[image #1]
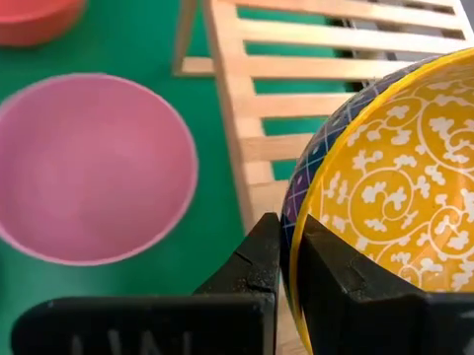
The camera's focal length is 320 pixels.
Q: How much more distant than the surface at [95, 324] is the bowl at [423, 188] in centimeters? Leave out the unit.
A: 10.1
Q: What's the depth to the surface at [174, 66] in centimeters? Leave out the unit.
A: 35.5
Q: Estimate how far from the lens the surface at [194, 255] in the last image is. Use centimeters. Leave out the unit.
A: 31.6
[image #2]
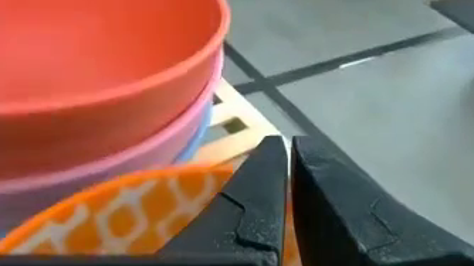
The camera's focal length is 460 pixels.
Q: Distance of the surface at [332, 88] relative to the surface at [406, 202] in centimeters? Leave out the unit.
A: 61.9
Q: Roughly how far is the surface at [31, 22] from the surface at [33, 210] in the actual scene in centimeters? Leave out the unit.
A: 13.5
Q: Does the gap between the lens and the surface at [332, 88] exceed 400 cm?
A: no
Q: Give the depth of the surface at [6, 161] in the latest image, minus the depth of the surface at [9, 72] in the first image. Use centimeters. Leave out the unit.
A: -20.1
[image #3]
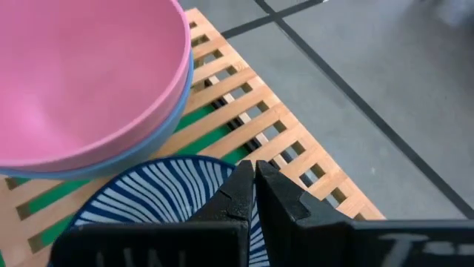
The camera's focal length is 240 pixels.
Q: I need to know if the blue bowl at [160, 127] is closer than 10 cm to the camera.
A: no
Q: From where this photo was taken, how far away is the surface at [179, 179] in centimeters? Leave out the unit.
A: 17.5
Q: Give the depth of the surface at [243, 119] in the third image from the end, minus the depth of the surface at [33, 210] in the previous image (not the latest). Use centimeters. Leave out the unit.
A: 5.3
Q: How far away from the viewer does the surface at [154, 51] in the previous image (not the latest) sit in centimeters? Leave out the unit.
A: 22.2
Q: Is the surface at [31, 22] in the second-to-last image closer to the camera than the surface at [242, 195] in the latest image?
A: no
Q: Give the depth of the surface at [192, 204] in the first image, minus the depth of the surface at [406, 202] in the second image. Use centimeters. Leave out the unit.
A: -124.1
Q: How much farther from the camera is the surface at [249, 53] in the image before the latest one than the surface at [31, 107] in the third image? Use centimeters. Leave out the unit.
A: 186.9
